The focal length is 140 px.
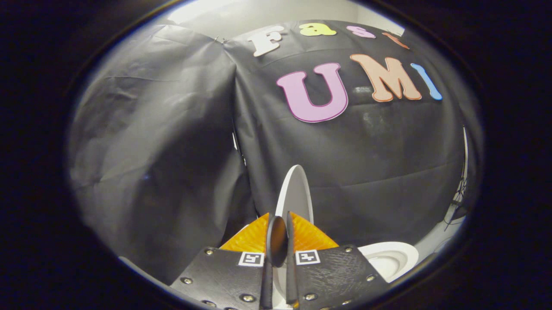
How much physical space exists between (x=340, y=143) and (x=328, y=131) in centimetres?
8.1

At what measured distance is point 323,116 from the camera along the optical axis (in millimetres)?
590

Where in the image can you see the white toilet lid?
[295, 193]

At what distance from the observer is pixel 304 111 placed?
0.616 metres

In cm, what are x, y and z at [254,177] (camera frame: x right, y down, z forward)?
(-10.8, 8.3, 60.7)

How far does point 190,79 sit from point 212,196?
0.553m

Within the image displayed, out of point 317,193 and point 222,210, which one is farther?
point 317,193

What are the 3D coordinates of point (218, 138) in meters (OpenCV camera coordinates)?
(-0.232, -0.096, 0.501)

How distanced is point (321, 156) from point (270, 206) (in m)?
0.351

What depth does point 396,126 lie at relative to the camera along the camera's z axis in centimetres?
46.5

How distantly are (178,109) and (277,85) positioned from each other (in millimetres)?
504

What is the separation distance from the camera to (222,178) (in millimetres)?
466

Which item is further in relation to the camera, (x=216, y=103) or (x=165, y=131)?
(x=216, y=103)

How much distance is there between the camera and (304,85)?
1.935 ft

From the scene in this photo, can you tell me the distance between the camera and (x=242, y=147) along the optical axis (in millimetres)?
601

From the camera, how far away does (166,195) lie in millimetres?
276

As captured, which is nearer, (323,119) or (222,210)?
(222,210)

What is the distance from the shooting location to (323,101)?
575 mm
